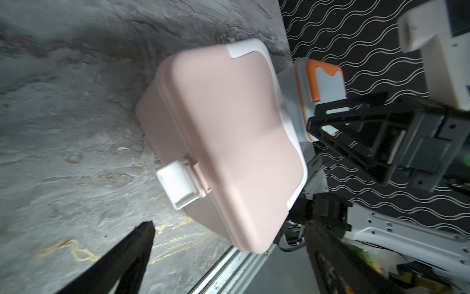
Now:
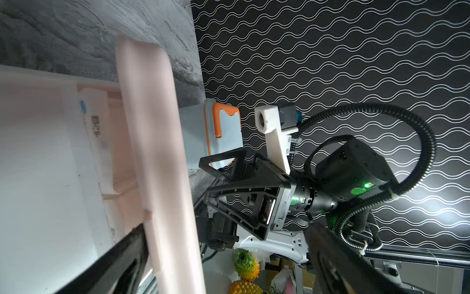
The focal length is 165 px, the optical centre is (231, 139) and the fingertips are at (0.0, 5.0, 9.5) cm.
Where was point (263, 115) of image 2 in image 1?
[407, 18]
